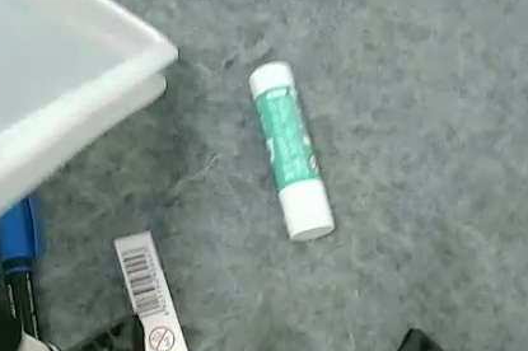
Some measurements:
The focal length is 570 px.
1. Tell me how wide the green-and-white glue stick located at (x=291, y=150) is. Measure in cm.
Somewhere near 1.9 centimetres.
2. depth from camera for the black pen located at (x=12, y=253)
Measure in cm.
The depth is 22.9 centimetres.
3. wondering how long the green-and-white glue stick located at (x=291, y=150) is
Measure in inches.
Probably 3.4 inches.
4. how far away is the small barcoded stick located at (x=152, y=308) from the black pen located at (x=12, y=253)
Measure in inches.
Close to 2.4 inches.
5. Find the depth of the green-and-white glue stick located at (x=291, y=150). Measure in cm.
25.4 centimetres, roughly.
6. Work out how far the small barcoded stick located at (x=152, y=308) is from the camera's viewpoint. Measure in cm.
It's 22.5 centimetres away.
